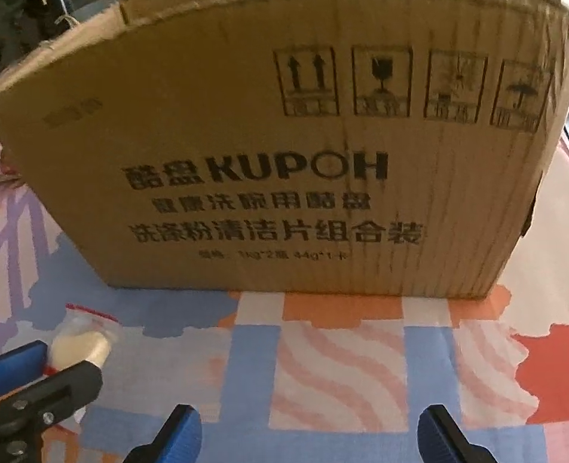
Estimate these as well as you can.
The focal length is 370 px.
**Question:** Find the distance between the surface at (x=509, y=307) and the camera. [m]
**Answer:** Approx. 0.167 m.

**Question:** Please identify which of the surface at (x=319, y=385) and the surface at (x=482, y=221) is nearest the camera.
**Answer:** The surface at (x=482, y=221).

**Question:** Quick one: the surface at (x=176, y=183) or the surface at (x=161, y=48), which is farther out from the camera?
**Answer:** The surface at (x=176, y=183).

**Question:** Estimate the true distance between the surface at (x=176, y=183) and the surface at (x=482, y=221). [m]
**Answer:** Approx. 0.120 m.

